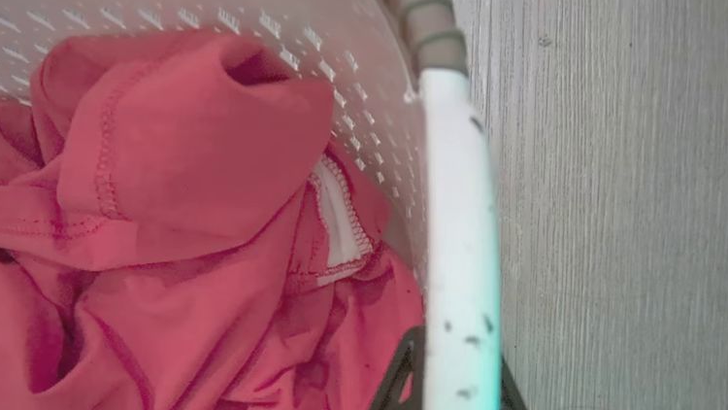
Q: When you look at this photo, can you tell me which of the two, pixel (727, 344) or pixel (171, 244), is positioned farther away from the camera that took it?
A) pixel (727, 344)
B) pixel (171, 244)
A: A) pixel (727, 344)
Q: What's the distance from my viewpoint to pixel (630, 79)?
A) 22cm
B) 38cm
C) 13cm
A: A) 22cm
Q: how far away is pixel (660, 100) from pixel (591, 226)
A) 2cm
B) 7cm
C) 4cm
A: B) 7cm
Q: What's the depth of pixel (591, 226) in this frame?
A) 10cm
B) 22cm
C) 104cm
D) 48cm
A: B) 22cm
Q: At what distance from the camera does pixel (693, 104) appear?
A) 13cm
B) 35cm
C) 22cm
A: C) 22cm
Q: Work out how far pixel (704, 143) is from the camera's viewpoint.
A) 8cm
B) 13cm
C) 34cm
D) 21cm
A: D) 21cm
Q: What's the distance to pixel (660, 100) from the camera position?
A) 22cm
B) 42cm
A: A) 22cm
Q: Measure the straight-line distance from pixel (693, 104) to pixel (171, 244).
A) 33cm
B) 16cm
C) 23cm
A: C) 23cm
